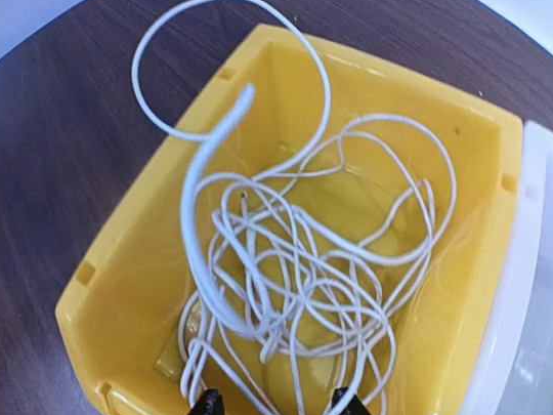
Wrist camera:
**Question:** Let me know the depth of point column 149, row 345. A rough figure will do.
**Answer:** 5 inches.

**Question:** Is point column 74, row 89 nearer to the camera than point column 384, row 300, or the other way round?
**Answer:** Point column 384, row 300.

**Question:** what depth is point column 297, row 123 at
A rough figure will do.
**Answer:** 7 inches.

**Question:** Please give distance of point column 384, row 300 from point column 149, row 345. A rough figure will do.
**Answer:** 4 inches.

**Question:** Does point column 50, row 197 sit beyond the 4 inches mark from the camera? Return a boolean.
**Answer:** True

